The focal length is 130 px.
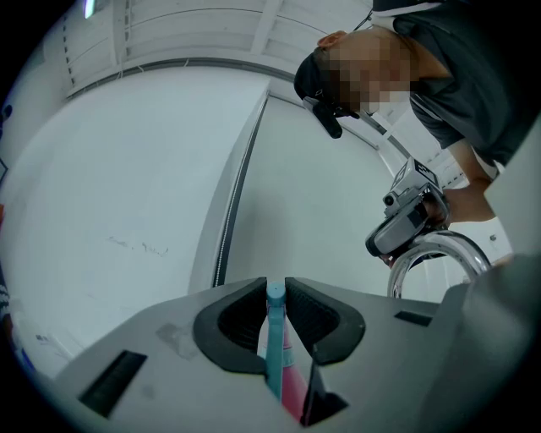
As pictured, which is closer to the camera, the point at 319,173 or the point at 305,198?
the point at 305,198

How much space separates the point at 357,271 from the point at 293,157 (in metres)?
0.579

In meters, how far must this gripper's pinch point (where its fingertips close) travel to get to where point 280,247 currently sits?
0.273

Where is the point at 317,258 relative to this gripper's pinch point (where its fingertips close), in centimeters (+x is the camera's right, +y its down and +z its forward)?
(14.2, 8.3, 28.9)

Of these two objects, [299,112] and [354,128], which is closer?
[299,112]

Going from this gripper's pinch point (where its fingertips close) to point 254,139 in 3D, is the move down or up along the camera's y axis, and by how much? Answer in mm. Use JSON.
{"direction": "up", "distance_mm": 445}

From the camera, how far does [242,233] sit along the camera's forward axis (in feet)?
1.191

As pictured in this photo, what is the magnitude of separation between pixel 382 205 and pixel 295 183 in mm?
650

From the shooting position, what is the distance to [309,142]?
714 millimetres

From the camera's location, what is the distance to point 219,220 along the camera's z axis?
0.300 meters

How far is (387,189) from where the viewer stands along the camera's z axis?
2.746 feet

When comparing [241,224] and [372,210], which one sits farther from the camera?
[372,210]

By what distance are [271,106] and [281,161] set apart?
0.715 metres

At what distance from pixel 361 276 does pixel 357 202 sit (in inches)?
14.48

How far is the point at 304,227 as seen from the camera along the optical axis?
1.432 feet

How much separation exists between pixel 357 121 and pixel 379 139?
16.65 inches

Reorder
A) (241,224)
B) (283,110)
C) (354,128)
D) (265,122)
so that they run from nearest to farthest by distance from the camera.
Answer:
(241,224) → (265,122) → (283,110) → (354,128)

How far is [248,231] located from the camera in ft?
1.221

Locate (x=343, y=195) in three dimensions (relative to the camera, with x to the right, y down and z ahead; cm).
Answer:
(35.4, -10.6, 58.1)

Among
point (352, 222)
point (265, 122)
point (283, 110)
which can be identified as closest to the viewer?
point (352, 222)

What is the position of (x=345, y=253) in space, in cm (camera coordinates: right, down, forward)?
(28.0, 13.8, 44.0)

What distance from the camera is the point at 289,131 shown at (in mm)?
709

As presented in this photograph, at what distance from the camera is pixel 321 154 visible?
691 mm

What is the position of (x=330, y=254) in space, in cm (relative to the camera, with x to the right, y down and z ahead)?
(20.8, 13.1, 42.0)

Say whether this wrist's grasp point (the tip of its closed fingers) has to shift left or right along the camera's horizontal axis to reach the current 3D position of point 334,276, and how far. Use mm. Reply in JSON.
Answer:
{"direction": "right", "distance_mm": 204}

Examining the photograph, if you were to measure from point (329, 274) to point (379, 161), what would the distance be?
4.825 ft

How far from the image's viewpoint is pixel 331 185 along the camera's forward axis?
1.916ft
